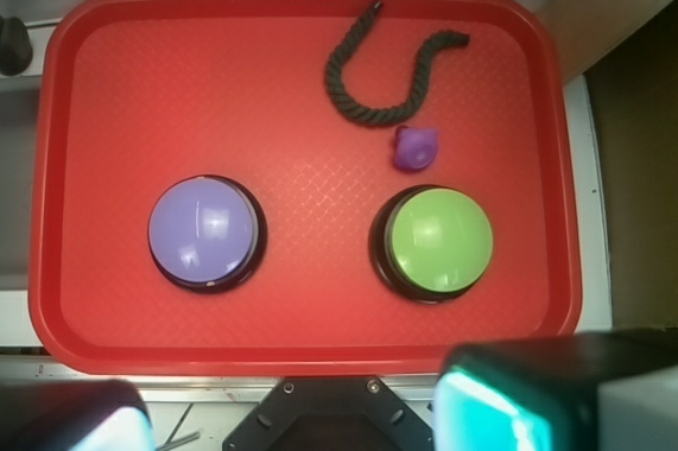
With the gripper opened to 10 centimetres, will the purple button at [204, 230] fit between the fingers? yes
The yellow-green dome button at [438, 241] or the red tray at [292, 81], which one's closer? the yellow-green dome button
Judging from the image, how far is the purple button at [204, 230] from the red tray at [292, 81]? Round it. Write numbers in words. fourteen centimetres
